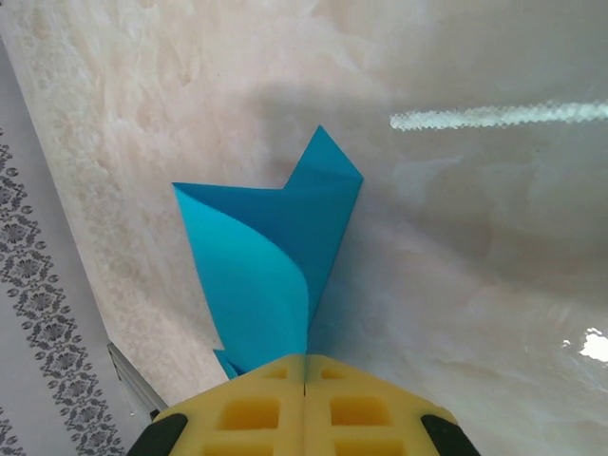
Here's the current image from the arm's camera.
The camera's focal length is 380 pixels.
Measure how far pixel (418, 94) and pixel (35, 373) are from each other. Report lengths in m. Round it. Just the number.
0.75
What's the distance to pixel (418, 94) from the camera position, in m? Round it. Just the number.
0.10
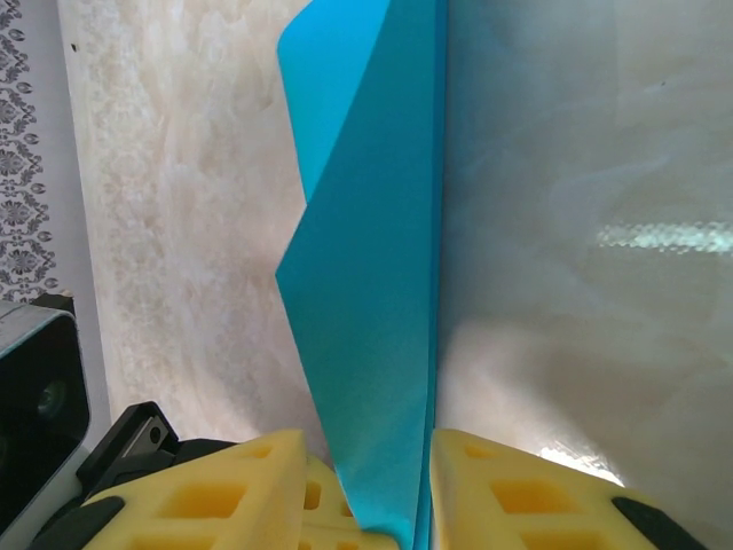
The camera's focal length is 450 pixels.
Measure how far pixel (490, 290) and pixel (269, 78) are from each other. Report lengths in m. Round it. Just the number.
0.12
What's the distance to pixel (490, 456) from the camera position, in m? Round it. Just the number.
0.08
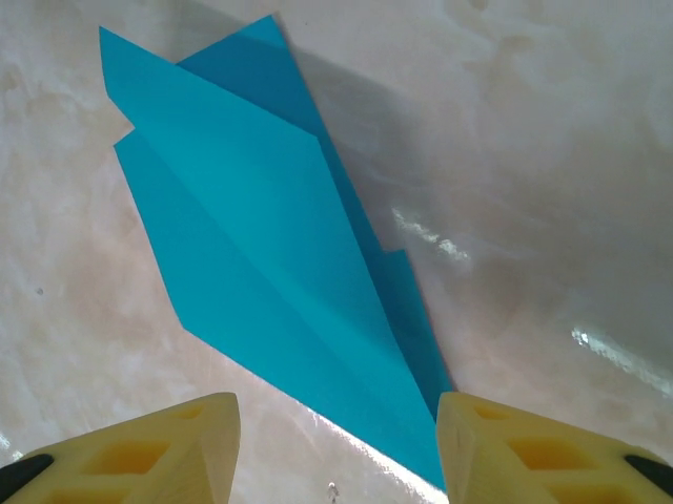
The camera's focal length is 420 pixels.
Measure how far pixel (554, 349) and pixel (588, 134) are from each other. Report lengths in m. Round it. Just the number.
0.07
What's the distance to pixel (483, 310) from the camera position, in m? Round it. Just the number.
0.14
